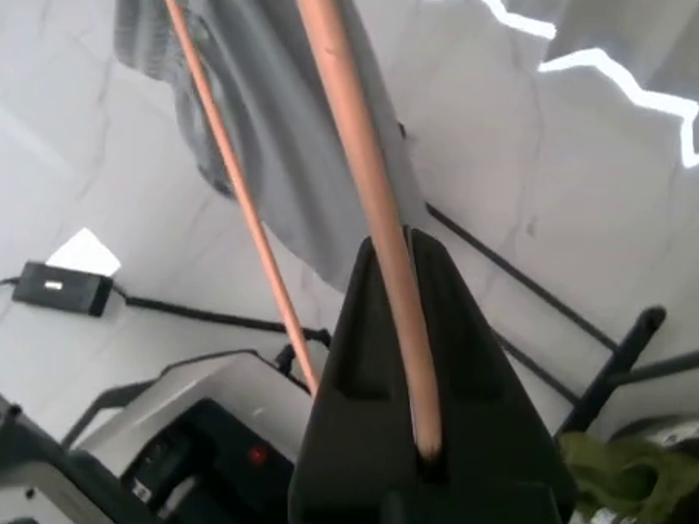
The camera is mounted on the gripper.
In terms of depth, which comes first from the camera: the point at <246, 330> or the point at <34, 139>?
The point at <246, 330>
In terms of depth, which comes first from the camera: the point at <540, 68> or the point at <644, 328>?
The point at <644, 328>
What's the range from the camera to the point at <475, 163> in metres?
Approximately 1.23 m
Depth reading at the point at <47, 226> in metres?
Approximately 1.28 m
How far into the scene is the point at <81, 102>, counting from the camera in metres?
Approximately 1.39 m
